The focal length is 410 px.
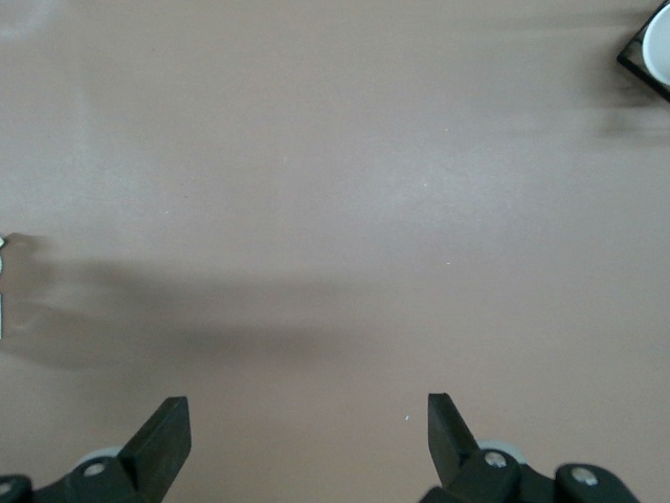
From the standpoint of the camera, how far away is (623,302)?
0.541 meters

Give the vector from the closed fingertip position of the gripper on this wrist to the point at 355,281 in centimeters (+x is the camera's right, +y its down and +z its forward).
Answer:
(3.6, -2.0, 40.3)

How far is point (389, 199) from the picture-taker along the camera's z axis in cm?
55.6

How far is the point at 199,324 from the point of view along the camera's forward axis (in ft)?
1.932

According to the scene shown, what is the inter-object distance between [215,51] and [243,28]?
0.050 meters

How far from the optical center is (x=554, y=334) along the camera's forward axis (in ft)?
1.807

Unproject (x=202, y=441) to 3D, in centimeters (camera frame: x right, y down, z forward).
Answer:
(-20.2, 28.2, 60.1)

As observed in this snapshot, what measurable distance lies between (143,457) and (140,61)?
1.988 feet

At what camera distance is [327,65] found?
55.1cm

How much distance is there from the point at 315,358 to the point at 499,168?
0.366 metres

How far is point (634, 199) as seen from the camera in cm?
53.1

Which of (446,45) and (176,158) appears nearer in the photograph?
(446,45)

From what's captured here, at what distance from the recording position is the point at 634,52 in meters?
0.510

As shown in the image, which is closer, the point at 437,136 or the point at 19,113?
the point at 437,136

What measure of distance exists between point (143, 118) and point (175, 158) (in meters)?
0.073

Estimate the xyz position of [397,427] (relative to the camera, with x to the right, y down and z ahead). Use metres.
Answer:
(0.085, 0.248, 0.577)

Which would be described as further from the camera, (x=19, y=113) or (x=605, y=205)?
(x=19, y=113)

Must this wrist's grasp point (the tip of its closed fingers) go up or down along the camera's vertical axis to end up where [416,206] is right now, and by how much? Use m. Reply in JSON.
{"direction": "up", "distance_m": 0.123}

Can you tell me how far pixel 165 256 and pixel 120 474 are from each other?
525 millimetres

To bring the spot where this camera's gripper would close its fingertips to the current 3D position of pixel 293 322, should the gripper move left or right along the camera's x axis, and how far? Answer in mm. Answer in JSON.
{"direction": "left", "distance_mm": 52}

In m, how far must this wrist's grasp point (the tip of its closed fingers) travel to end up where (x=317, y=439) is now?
0.473

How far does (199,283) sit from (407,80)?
40.6 centimetres

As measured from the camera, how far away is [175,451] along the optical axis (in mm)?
136

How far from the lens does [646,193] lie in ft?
1.737

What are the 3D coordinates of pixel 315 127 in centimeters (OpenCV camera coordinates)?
(-3.0, -17.3, 55.7)
